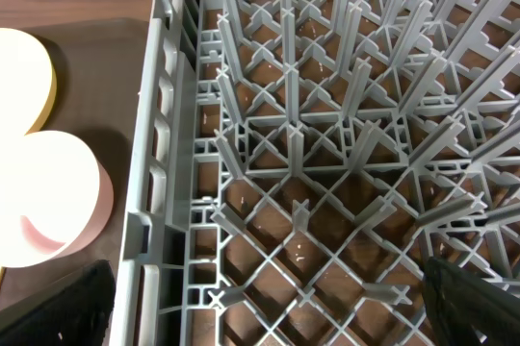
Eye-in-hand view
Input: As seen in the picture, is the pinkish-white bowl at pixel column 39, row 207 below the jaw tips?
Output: No.
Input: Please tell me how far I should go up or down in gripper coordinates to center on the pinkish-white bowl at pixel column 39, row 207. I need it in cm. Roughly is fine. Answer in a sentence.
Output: Move 9cm down.
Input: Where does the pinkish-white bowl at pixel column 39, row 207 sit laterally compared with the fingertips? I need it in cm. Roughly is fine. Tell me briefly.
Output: 22cm left to line up with the pinkish-white bowl.
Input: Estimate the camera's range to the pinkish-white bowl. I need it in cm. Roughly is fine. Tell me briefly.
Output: About 30cm from the camera.
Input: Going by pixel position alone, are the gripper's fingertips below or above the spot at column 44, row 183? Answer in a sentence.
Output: The gripper's fingertips appear below the spot at column 44, row 183 in the frame.
